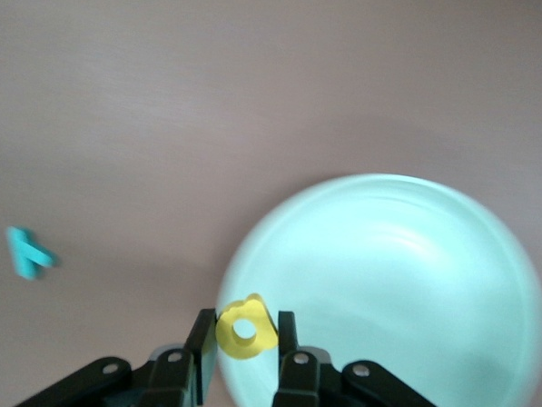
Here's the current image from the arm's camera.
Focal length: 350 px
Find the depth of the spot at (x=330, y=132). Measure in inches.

9.4 in

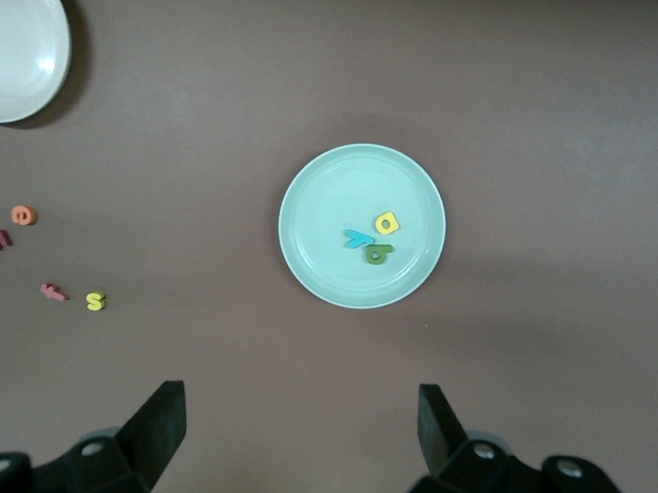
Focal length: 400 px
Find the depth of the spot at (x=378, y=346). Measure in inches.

20.7 in

